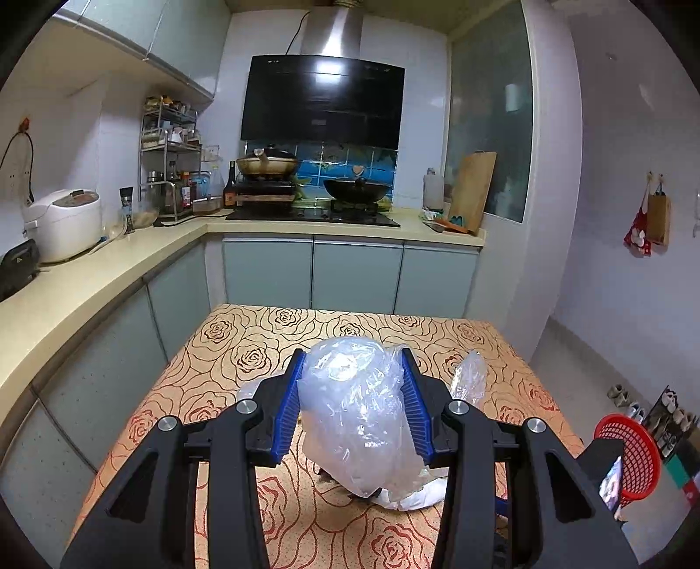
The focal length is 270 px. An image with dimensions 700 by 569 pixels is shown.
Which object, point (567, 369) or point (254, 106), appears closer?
point (254, 106)

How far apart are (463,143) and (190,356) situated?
5.025ft

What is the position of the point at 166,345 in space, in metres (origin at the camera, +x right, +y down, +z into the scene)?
(-0.533, 0.157, 0.641)

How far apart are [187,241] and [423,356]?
77.8cm

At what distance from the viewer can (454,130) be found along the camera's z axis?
1308mm

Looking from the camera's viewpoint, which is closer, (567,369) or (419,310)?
(419,310)

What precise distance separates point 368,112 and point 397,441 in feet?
4.984

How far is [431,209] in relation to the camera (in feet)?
4.951

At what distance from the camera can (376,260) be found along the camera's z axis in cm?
108.5

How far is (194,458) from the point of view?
2.37 inches

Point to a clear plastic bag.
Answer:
(355, 394)

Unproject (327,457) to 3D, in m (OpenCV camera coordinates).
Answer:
(-0.009, 0.071, 0.099)

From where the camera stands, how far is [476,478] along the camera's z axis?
47 millimetres

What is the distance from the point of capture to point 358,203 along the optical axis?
1.243 m

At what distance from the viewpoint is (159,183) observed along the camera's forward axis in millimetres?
879

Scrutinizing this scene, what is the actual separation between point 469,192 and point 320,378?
1308 millimetres

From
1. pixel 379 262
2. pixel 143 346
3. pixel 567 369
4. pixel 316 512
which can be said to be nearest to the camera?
pixel 316 512

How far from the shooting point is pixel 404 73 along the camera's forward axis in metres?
1.127
